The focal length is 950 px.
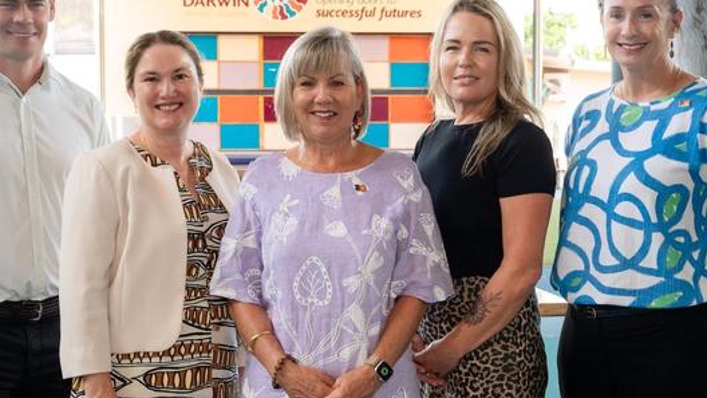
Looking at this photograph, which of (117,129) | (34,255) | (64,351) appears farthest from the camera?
(117,129)

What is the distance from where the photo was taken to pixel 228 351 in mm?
2460

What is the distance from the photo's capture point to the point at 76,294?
7.43 ft

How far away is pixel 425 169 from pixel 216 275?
2.14ft

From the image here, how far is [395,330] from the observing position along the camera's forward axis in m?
2.24

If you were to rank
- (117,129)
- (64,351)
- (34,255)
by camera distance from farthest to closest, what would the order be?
(117,129), (34,255), (64,351)

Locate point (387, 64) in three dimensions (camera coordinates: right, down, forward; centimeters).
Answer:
(56, -221, 1570)

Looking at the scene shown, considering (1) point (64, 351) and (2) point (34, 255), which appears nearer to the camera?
(1) point (64, 351)

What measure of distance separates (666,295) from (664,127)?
42 cm

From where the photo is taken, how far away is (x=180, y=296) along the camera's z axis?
232 centimetres

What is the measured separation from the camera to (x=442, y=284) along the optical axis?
2.27 m

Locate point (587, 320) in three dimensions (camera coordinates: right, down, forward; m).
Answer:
(0.61, 0.32, 2.52)

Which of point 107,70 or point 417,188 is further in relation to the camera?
point 107,70

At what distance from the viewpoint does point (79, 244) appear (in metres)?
2.27

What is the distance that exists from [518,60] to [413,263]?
646mm

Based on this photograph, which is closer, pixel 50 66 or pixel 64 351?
pixel 64 351

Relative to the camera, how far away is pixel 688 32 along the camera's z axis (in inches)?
146

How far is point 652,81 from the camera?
2523 millimetres

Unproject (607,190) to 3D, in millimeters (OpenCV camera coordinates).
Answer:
(658, -21, 2484)

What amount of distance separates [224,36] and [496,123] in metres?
13.2

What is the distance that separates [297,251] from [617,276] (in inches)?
33.1

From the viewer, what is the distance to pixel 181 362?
231cm

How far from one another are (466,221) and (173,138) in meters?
0.78
